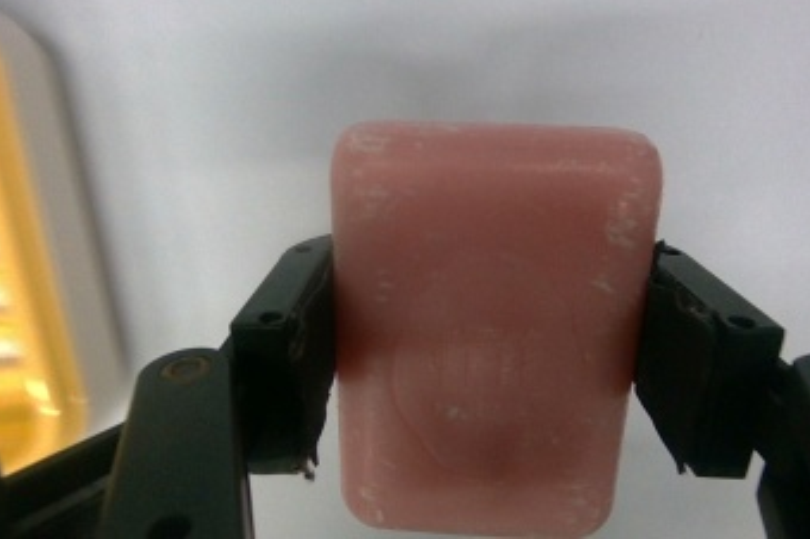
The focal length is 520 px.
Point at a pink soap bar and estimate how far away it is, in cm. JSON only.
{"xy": [496, 215], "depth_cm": 7.0}
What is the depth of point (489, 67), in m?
0.154
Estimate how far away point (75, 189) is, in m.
0.148
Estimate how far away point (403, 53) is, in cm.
15.3
